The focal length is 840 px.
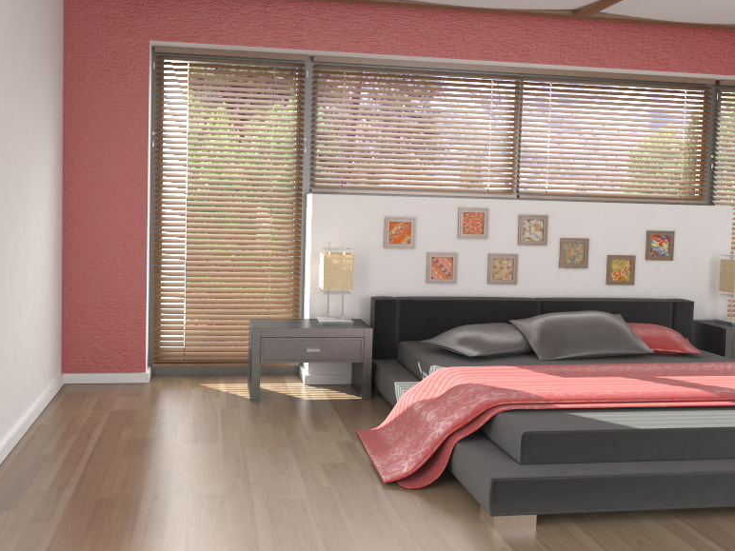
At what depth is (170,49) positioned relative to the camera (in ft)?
17.3

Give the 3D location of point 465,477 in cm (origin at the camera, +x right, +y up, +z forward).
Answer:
(38, -78, 329)

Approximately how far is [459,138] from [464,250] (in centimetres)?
79

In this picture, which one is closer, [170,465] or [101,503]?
[101,503]

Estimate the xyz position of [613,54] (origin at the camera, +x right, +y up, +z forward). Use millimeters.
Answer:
(1649, 1481, 5639)

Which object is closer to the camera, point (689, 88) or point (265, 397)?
point (265, 397)

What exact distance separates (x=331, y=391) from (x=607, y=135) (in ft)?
8.60

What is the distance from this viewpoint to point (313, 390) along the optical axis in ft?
17.0

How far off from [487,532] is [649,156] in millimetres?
3751

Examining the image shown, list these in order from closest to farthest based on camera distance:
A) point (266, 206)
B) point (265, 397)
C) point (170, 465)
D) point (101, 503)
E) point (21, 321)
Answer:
point (101, 503) < point (170, 465) < point (21, 321) < point (265, 397) < point (266, 206)

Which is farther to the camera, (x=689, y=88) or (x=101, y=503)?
(x=689, y=88)

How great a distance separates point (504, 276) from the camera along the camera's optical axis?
5.52m

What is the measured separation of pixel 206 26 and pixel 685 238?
3.45 m

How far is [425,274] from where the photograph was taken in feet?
17.8

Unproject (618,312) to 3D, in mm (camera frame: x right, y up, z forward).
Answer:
(1626, -240, 5493)

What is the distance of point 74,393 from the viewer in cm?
491

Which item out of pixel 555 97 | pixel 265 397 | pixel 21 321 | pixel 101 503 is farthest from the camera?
pixel 555 97

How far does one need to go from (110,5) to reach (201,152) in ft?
3.37

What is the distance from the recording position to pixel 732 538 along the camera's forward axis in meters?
3.02

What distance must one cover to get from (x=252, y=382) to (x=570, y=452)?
2.16m

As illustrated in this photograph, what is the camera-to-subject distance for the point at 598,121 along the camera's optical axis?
233 inches

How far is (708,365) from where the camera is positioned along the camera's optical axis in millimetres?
4437

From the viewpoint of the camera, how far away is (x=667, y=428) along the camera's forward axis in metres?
3.29
